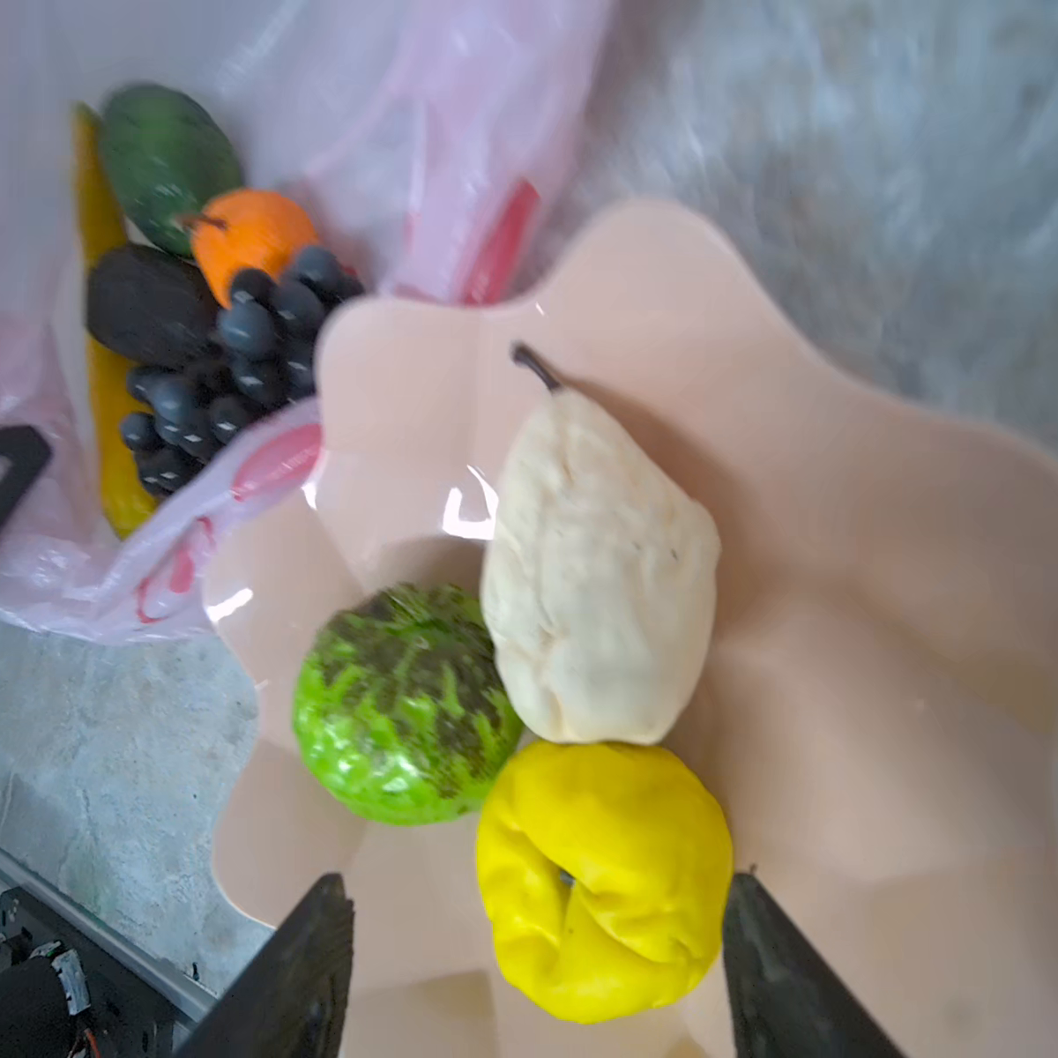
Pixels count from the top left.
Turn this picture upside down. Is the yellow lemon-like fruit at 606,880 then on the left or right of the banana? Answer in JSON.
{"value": "left"}
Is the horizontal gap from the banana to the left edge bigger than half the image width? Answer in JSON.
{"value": "no"}
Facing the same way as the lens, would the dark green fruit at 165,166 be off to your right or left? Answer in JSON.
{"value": "left"}
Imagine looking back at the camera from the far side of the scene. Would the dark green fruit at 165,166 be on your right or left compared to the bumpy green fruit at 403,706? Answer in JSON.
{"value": "right"}
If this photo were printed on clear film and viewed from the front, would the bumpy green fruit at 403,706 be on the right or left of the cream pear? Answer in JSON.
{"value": "left"}
